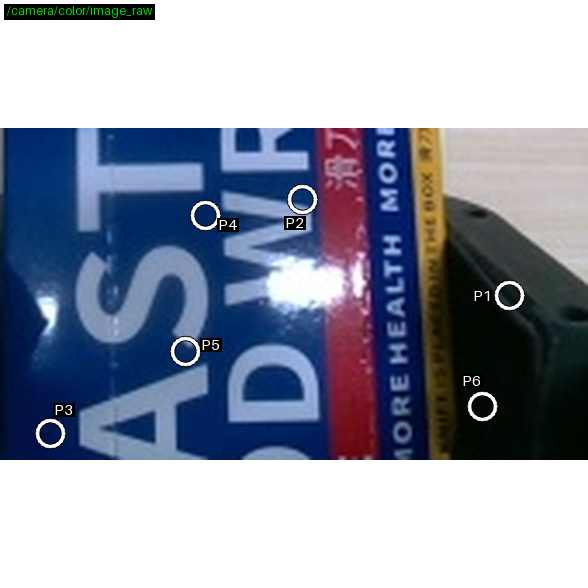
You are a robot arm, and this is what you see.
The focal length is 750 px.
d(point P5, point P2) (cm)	2.2
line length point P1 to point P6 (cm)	1.3
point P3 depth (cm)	8.0
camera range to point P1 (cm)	8.4
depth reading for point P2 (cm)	8.6
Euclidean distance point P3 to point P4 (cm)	2.9
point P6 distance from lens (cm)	8.9
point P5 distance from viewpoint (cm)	8.3
